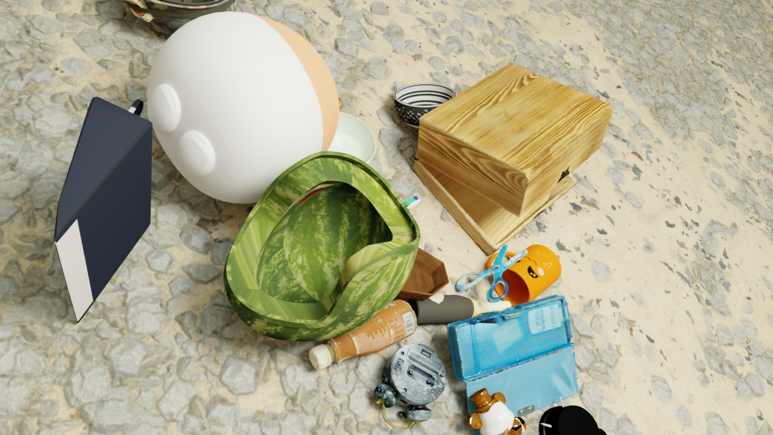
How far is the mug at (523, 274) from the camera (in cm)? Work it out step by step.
Edge pixels: (503, 298), (561, 267)
True size ~ 11.6 cm
Size in pixels = sqrt((561 - 503)**2 + (298 - 267)**2) = 66 px
Focal length ~ 550 px
Depth = focal length * true size / size in pixels = 550 * 11.6 / 66 = 96.7 cm
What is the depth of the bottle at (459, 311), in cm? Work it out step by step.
Edge pixels: (415, 316), (510, 303)
True size ~ 15.7 cm
Size in pixels = sqrt((510 - 415)**2 + (316 - 303)**2) = 96 px
Depth = focal length * true size / size in pixels = 550 * 15.7 / 96 = 89.9 cm
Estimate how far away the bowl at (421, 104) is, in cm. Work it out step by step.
Edge pixels: (393, 96), (455, 96)
True size ~ 12.1 cm
Size in pixels = 455 - 393 = 62 px
Depth = focal length * true size / size in pixels = 550 * 12.1 / 62 = 107.3 cm
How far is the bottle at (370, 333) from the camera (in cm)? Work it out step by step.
Edge pixels: (315, 368), (414, 311)
True size ~ 16.8 cm
Size in pixels = sqrt((414 - 315)**2 + (368 - 311)**2) = 114 px
Depth = focal length * true size / size in pixels = 550 * 16.8 / 114 = 81.1 cm
